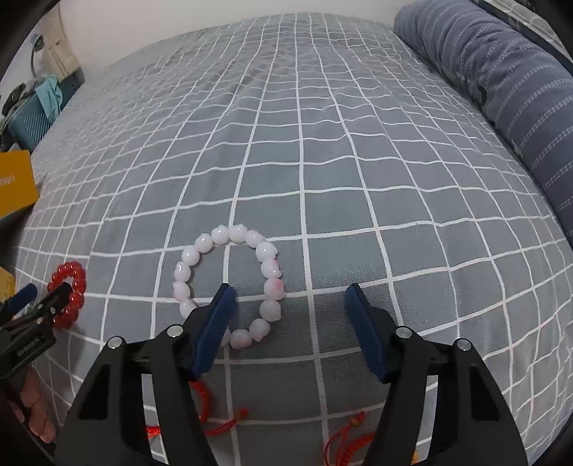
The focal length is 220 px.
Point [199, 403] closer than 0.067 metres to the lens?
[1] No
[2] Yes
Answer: 1
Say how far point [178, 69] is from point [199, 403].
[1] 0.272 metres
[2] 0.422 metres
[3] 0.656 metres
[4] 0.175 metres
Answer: 3
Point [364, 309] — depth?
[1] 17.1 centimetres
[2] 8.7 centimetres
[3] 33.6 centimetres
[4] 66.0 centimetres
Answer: 2
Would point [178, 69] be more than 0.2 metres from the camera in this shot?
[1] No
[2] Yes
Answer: 2
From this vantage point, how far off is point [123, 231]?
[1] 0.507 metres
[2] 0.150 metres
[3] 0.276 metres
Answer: 2
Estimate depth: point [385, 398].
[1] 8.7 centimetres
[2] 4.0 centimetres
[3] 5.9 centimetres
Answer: 1
